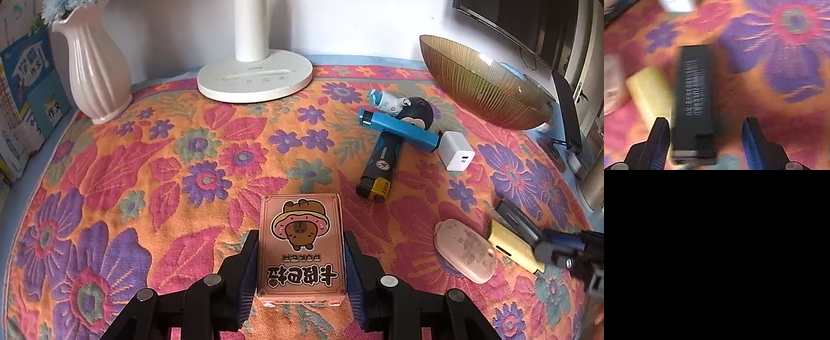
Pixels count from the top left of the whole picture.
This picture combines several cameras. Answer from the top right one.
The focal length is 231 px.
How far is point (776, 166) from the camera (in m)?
0.074
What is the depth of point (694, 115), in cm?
11.8
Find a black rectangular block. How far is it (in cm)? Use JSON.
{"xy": [696, 99], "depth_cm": 12.7}
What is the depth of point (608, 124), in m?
0.155
